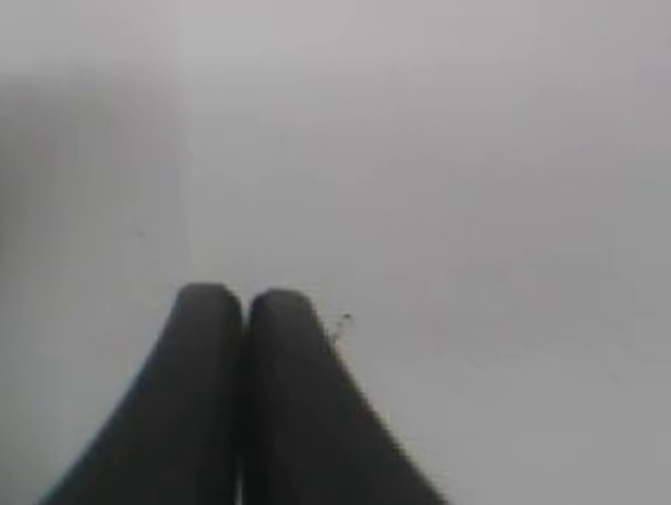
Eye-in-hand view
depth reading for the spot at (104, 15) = 322 mm
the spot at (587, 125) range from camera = 321 mm
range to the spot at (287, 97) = 320 mm
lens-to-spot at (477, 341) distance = 310 mm
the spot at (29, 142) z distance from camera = 315 mm
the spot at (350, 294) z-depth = 311 mm
